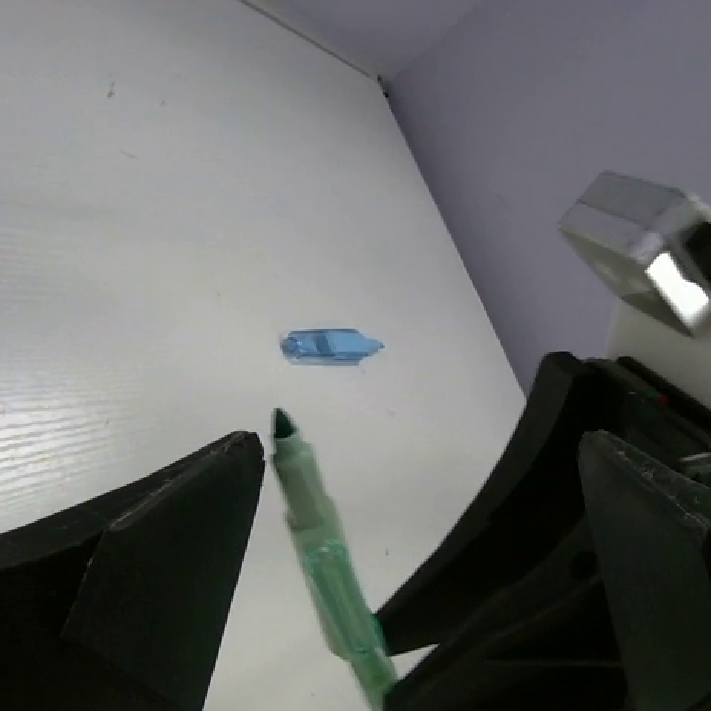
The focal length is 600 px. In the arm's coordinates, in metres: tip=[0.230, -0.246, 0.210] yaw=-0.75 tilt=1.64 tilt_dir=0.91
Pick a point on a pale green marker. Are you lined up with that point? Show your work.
Pale green marker: at (351, 632)
Where the gripper would land if lowered vertically: (41, 644)
Gap right in the image: about 0.025 m
Gap up in the image: about -0.027 m
Image right, in the arm's axes = (cos(yaw), sin(yaw)) = (cos(-0.75), sin(-0.75)) = (0.732, -0.682)
Image up, in the arm's axes = (-sin(yaw), cos(yaw)) = (0.682, 0.732)
Move = gap right * image right + gap up * image up = 0.025 * (0.732, -0.682) + (-0.027) * (0.682, 0.732) = (0.000, -0.037) m
Target = tip + move = (0.230, -0.246) + (0.000, -0.037) = (0.230, -0.283) m
Distance to move = sqrt(0.000^2 + (-0.037)^2) = 0.037 m
Lined up (within 0.02 m)? 0.037 >= 0.02, so no
